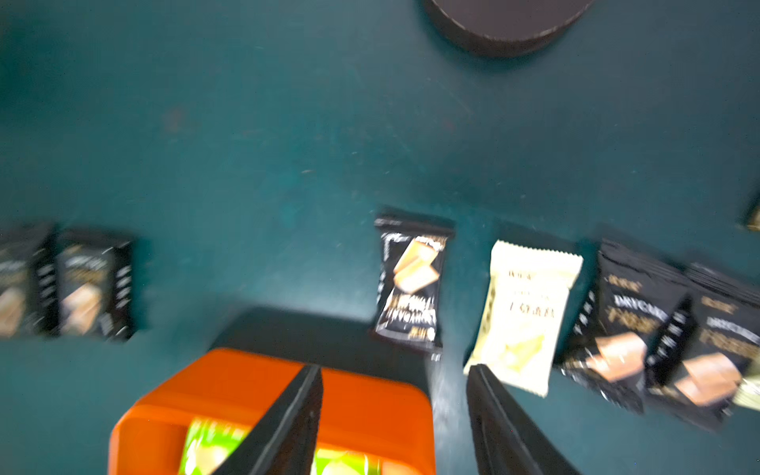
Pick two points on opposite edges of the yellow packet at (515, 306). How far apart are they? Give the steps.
Real size ≈ 5.1 cm
Edges: (485, 298), (563, 320)
Size in the image = √((563 − 485)² + (320 − 298)²) = 81 px
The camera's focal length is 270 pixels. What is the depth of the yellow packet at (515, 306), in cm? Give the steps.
Distance from the camera = focal length × real size ÷ size in the image = 270 × 5.1 ÷ 81 = 17.0 cm
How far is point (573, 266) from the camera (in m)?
0.174
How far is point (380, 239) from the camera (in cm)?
19.7
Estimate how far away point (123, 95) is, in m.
0.210
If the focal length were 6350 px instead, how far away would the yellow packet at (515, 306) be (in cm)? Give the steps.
Distance from the camera = focal length × real size ÷ size in the image = 6350 × 5.1 ÷ 81 = 399.8 cm
